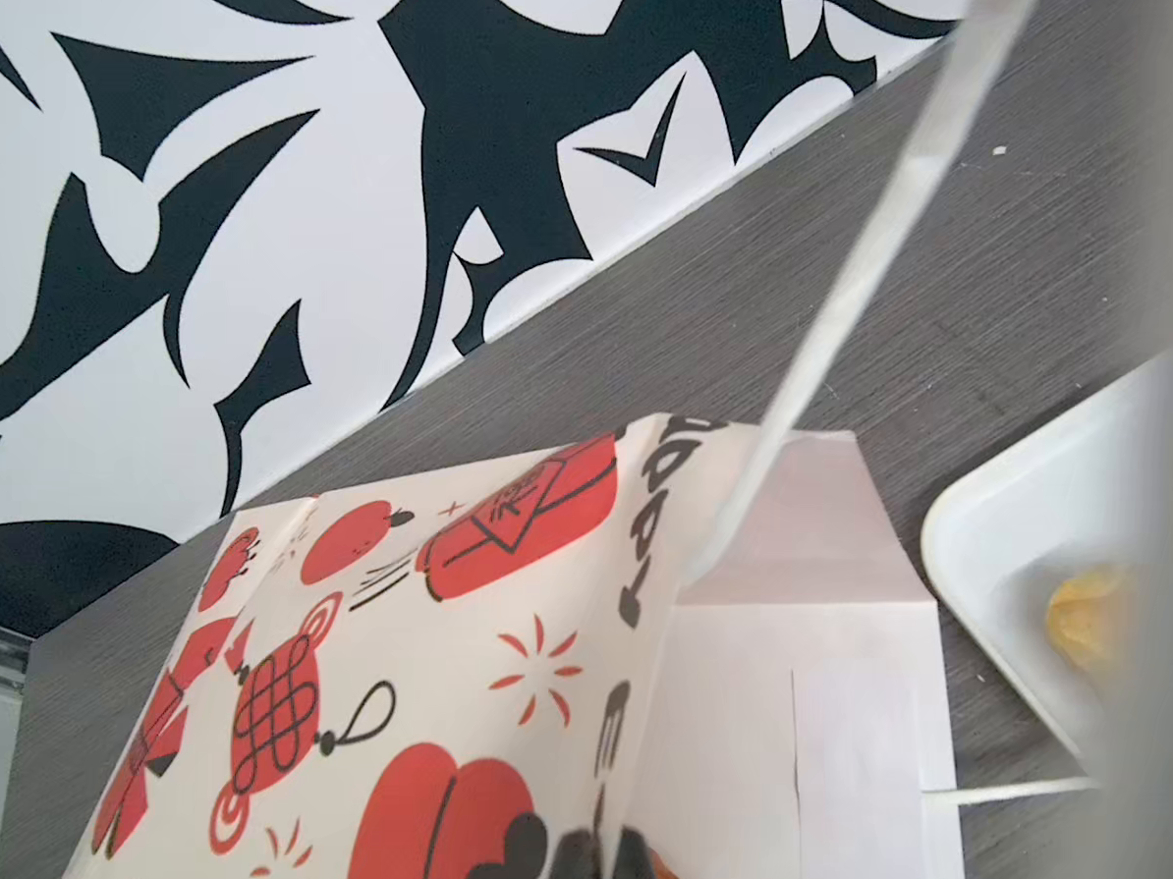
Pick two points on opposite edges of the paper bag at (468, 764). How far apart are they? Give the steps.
Physical size ≈ 29.4 cm
Edge pixels: (117, 767), (949, 761)
Size in the image = √((949 - 117)² + (767 - 761)²) = 832 px
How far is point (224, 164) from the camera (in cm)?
37.1
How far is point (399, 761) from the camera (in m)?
0.134
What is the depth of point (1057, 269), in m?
0.330
